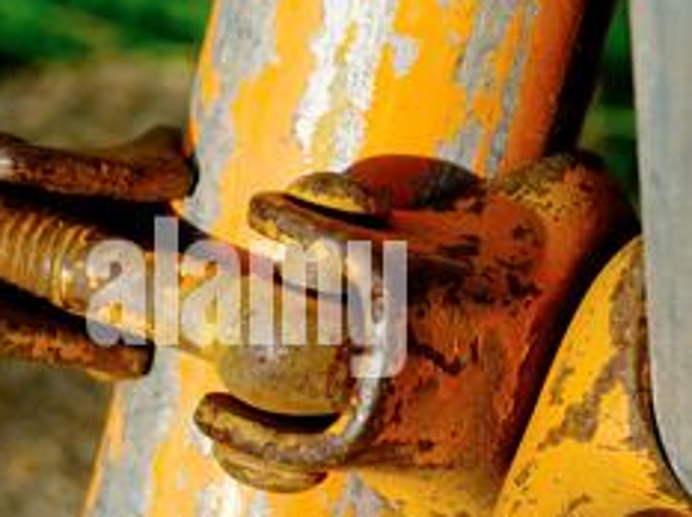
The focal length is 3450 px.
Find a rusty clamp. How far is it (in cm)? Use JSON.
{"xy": [452, 331], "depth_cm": 45.6}
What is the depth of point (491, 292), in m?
0.462
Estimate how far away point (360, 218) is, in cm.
46.0
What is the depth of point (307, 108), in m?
0.485
